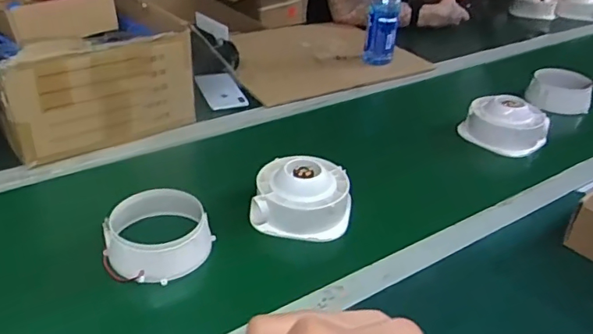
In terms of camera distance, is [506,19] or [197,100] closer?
[197,100]

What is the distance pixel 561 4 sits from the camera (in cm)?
150.7

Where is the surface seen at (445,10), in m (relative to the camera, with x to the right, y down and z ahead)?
(0.385, -0.405, 1.329)

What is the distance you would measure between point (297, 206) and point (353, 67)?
0.611m

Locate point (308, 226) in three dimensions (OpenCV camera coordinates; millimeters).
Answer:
(16, 78, 674)

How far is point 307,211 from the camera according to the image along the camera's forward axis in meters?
0.665

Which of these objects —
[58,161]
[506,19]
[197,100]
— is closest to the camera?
[58,161]

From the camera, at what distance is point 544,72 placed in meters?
1.055

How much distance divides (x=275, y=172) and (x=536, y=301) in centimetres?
36.6

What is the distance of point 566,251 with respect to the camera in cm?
67.7

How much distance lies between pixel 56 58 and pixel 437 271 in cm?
58.5

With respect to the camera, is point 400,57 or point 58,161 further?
point 400,57

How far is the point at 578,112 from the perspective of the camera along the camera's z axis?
42.02 inches

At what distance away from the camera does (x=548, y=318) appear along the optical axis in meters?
0.588

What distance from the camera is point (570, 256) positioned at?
0.672 metres

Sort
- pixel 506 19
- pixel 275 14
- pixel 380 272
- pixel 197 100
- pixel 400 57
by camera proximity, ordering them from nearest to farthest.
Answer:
pixel 380 272 → pixel 197 100 → pixel 400 57 → pixel 506 19 → pixel 275 14

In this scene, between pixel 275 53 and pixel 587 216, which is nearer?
pixel 587 216

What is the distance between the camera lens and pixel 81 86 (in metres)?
0.767

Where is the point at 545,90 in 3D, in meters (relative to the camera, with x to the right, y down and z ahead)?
(0.520, -0.160, 1.071)

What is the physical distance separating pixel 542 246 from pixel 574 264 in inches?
1.65

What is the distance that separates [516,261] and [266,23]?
1.981m

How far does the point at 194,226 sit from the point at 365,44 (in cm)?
70.1

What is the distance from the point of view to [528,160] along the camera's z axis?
3.139 ft
